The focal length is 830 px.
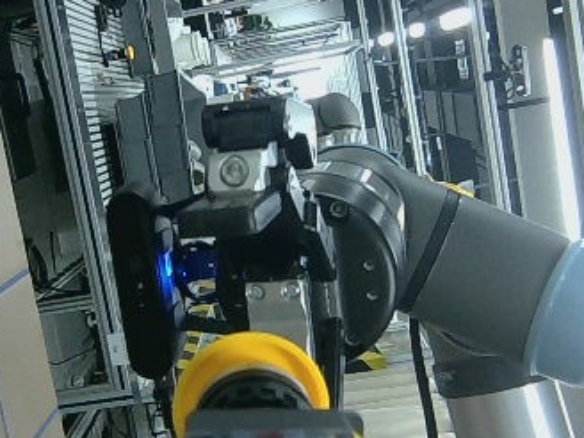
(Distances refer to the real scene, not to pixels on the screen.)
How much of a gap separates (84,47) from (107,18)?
36.2 cm

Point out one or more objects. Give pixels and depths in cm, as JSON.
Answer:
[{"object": "cap", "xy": [250, 380], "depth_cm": 18.6}]

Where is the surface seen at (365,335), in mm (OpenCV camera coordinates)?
(28, 45, 324)

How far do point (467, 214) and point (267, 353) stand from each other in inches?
10.72

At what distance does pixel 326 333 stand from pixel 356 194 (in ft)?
0.24

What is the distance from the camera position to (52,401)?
1363mm

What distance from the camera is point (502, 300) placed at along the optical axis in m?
0.44

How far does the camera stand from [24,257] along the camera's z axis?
52.35 inches

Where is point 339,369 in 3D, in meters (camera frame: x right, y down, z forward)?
(0.016, 0.051, 0.282)

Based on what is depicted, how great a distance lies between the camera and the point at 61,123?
1.92m

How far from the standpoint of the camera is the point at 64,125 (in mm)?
1923

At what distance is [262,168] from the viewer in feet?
0.80

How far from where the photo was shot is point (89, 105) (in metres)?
2.00

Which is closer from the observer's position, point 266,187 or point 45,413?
point 266,187

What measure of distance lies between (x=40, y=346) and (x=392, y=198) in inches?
41.97

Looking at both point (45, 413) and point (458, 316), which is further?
point (45, 413)

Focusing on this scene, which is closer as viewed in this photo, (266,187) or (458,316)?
(266,187)

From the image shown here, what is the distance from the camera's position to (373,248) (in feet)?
1.05
